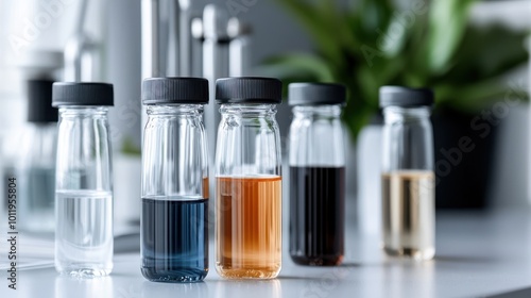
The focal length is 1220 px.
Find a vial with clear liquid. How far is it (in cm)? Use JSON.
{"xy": [83, 180], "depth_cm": 48.7}
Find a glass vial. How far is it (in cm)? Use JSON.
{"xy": [174, 180], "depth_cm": 45.9}
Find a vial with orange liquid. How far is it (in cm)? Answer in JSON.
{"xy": [247, 180], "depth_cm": 45.4}
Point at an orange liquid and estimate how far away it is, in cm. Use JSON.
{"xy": [249, 227], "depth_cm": 45.3}
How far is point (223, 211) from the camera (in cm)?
45.5
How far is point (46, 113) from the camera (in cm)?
60.8
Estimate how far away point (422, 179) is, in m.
0.525
